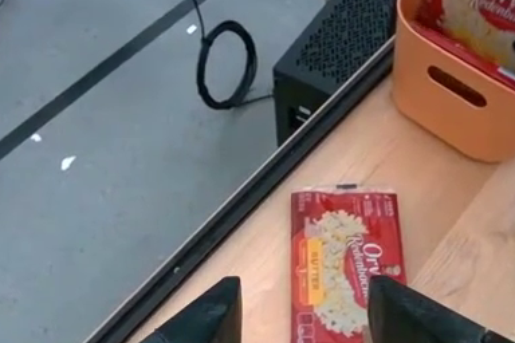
**Counting pixel columns from the left edge, does the packet @ [345, 235] come after the middle column?**
yes

**Reading the camera's view from left to right, is the gripper reached before the packet @ [345, 235]?**
yes

